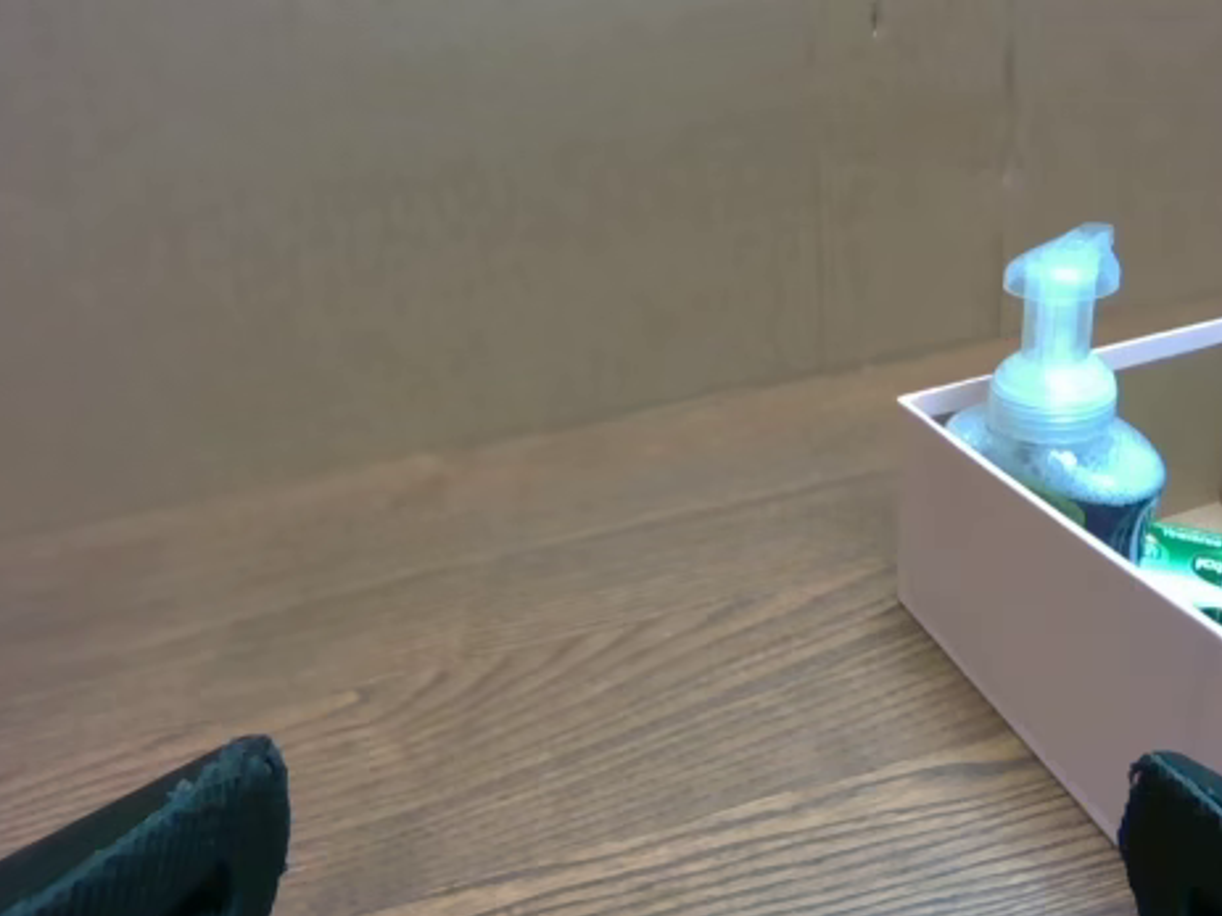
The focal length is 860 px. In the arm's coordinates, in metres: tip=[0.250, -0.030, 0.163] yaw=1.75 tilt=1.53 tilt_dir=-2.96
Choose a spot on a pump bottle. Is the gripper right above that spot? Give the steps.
Pump bottle: pixel (1059, 397)
Going straight down, the gripper lands: below the image
Error right in the image ≈ 0.112 m
Error up in the image ≈ 0.197 m
Image right, in the arm's axes = (cos(yaw), sin(yaw)) = (cos(1.75), sin(1.75)) = (-0.178, 0.984)
Image up, in the arm's axes = (-sin(yaw), cos(yaw)) = (-0.984, -0.178)
Move = error right * image right + error up * image up = 0.112 * (-0.178, 0.984) + 0.197 * (-0.984, -0.178) = (-0.214, 0.075) m
New position = tip + move = (0.250, -0.030) + (-0.214, 0.075) = (0.036, 0.045) m
Length of the move = sqrt((-0.214)^2 + 0.075^2) = 0.227 m
Lined up (within 0.02 m)? 0.227 >= 0.02, so no
